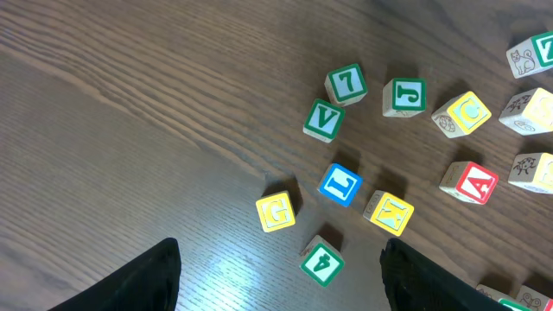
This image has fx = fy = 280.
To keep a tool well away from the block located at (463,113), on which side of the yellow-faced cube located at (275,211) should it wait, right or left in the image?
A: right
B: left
B: left
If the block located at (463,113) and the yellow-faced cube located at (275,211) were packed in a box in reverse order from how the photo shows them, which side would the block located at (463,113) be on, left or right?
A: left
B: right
A: left
